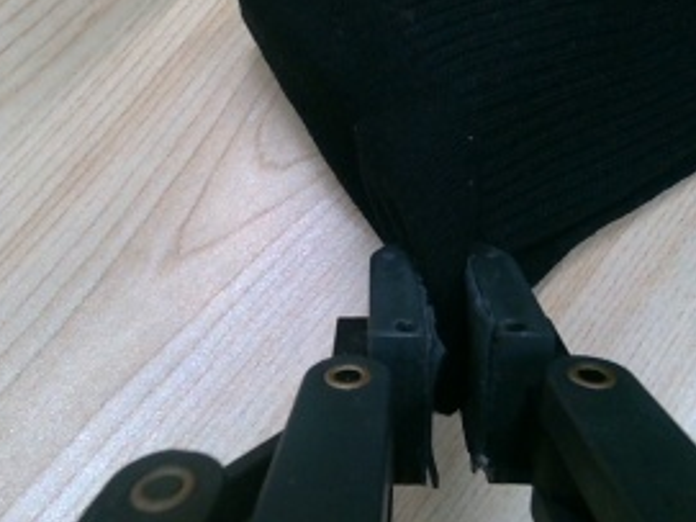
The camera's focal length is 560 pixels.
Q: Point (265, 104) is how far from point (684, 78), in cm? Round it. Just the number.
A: 10
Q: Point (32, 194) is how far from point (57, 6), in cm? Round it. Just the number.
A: 5
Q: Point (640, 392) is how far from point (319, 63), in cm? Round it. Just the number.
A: 7
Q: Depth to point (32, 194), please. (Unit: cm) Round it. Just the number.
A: 13
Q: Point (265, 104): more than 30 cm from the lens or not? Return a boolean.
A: False
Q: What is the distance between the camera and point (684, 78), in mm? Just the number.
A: 119
